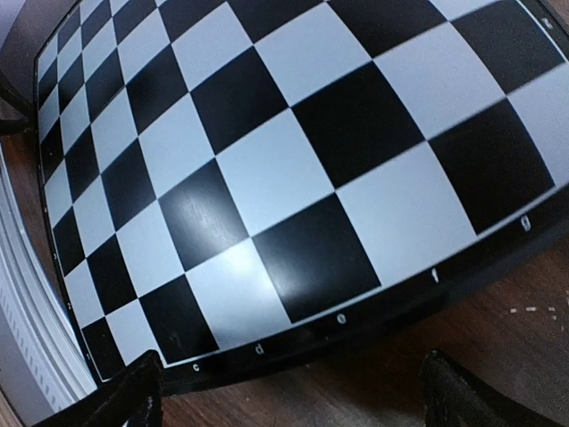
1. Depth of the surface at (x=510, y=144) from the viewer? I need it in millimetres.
~80 mm
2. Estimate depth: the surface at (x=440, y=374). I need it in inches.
~3.1 in
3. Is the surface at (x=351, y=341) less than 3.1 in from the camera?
No
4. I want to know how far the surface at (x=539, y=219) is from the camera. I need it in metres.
~0.077 m
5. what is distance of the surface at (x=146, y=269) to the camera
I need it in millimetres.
~121 mm
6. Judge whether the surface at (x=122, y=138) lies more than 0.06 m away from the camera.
Yes
